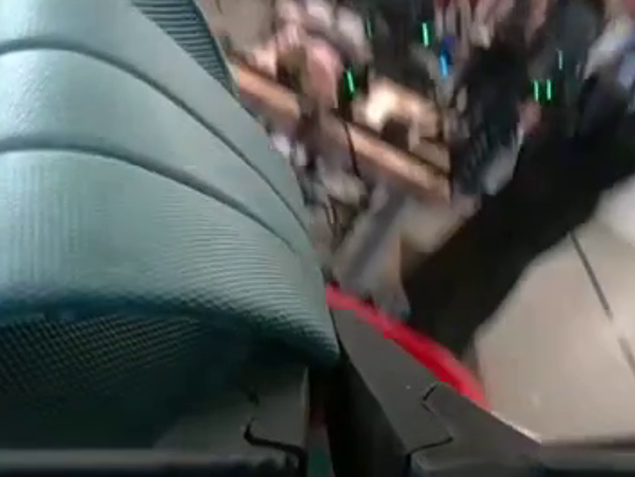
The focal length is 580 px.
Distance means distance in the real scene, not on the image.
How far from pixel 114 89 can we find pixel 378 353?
0.06m

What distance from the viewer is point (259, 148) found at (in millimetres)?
119

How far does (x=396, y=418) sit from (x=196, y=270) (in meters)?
0.04

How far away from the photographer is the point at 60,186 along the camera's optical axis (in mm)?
84

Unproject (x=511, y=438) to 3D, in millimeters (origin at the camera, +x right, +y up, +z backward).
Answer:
(20, -21, -63)

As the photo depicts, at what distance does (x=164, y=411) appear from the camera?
11.9 cm

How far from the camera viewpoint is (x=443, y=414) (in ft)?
0.22

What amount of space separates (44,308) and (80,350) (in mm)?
42

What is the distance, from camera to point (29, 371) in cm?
11.0

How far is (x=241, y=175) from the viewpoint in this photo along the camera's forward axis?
109 mm

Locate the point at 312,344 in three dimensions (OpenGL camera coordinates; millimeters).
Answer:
(-1, -16, -86)

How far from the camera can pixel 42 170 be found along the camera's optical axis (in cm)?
8.5

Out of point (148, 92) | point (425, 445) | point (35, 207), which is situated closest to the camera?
point (425, 445)

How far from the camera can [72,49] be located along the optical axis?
0.10 metres

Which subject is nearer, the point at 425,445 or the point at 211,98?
the point at 425,445

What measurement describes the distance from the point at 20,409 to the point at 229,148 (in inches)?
2.60

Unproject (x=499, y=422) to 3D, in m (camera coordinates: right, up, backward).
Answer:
(0.020, -0.020, -0.067)

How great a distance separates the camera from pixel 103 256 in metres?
0.08

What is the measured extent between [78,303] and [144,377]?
0.148 ft

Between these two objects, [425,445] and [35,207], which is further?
[35,207]

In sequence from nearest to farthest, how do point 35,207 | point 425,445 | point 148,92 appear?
point 425,445 → point 35,207 → point 148,92

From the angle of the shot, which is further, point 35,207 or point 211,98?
point 211,98
